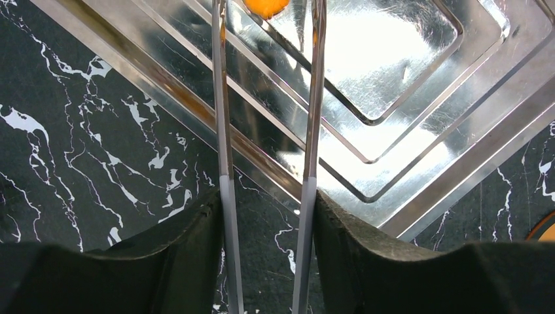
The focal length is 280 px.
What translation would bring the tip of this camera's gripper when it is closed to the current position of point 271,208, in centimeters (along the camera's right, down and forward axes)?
(0.1, 2.2, 8.0)

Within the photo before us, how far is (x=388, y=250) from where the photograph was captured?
0.068 metres

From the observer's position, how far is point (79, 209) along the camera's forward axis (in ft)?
0.757

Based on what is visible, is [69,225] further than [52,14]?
Yes

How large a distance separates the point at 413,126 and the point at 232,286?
0.168 meters

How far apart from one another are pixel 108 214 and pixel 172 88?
0.121 metres

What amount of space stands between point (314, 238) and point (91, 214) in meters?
0.198

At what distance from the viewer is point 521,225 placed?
23.4 centimetres

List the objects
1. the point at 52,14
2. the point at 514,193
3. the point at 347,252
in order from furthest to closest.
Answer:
the point at 514,193, the point at 52,14, the point at 347,252

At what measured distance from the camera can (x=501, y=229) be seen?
0.769ft

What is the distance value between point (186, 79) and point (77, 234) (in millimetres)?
165

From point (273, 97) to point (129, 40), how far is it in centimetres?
10.5

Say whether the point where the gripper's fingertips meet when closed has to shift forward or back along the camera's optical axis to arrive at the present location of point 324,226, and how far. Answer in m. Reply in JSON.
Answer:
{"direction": "back", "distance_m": 0.042}

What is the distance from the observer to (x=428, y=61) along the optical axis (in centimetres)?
19.4

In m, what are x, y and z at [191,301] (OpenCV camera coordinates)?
(-0.025, 0.043, 0.085)

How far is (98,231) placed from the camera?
237 millimetres

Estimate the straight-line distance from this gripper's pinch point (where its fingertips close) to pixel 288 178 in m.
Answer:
0.070

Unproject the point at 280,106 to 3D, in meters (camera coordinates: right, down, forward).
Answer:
(0.006, -0.038, 0.204)

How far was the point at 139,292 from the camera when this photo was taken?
0.055 meters

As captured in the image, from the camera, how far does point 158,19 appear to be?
18.6cm

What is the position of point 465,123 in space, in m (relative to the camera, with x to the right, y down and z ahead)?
(0.142, -0.026, 0.207)

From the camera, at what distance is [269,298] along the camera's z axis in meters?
0.258

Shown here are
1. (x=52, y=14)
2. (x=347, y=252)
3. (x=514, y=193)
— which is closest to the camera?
(x=347, y=252)

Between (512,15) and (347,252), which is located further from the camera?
(512,15)

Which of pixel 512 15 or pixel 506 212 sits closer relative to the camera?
pixel 512 15

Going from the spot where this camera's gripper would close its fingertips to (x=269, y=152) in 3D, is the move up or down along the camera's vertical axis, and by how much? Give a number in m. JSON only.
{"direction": "up", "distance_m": 0.023}

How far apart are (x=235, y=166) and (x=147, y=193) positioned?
0.076 m
